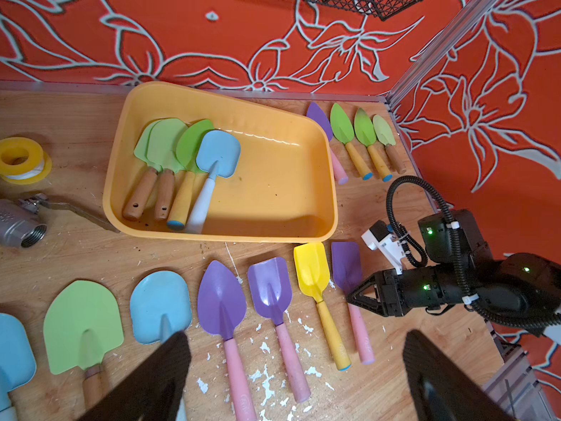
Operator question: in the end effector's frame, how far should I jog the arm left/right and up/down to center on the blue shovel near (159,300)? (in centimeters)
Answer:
The alignment correction needed for the blue shovel near (159,300) in the gripper frame is 19.3cm to the left and 17.8cm down.
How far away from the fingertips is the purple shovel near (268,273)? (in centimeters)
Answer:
About 32.2cm straight-line.
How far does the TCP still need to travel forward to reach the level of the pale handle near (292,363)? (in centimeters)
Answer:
I'd say 16.6cm.
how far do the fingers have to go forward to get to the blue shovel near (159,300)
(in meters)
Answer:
I'd say 0.186m.
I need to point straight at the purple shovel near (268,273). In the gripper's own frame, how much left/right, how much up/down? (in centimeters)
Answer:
The gripper should go 4.5cm to the left and 19.2cm down.
